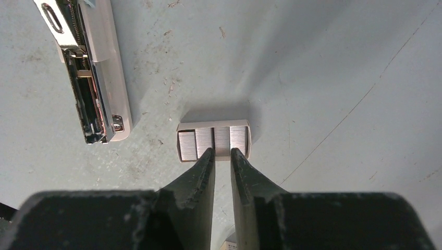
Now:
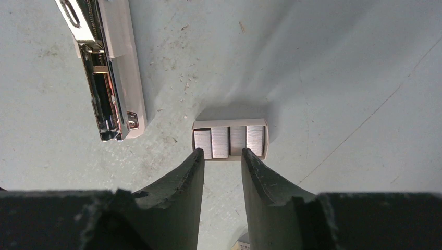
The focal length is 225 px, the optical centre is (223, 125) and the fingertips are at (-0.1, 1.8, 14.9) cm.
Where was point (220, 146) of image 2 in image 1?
[204, 146]
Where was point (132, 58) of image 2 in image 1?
[116, 62]
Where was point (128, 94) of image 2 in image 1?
[113, 98]
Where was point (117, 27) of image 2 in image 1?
[100, 32]
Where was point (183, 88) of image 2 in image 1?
[167, 91]
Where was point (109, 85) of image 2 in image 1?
[93, 89]
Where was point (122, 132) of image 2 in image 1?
[107, 135]
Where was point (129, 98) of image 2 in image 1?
[113, 101]
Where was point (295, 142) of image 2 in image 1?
[277, 142]
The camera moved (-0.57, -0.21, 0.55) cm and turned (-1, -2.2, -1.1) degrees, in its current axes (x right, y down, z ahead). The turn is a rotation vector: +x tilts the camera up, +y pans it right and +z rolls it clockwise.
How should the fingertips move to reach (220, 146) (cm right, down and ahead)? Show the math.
In image 1: (204, 146)
Lens distortion: small
Corrected for the turn = (204, 146) rotated by (1, 2.2, 1.1) degrees = (212, 142)
Disparity in x = 212 − 220 = -8 px, too small to triangulate
Depth ≈ 16.4 cm
Right of the camera = (x − centre x) × depth / focal length = (220 − 223) × 16.4 / 225 = -0.2 cm
Down from the camera = (y − centre y) × depth / focal length = (146 − 125) × 16.4 / 225 = 1.5 cm
Offset = (right, down, depth) − fingertips = (-0.2, 1.5, 16.4) − (-0.1, 1.8, 14.9) = (-0.1, -0.3, 1.5) cm
Between the fingers? maybe
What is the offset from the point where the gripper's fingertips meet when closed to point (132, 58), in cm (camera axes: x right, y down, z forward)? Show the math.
In image 1: (116, 62)
Lens distortion: small
Corrected for the turn = (116, 62) rotated by (1, 2.2, 1.1) degrees = (127, 57)
Disparity in x = 127 − 132 = -5 px, too small to triangulate
Depth ≈ 14.6 cm
Right of the camera = (x − centre x) × depth / focal length = (132 − 223) × 14.6 / 225 = -5.9 cm
Down from the camera = (y − centre y) × depth / focal length = (58 − 125) × 14.6 / 225 = -4.3 cm
Offset = (right, down, depth) − fingertips = (-5.9, -4.3, 14.6) − (-0.1, 1.8, 14.9) = (-5.8, -6.1, -0.3) cm
Between the fingers? no
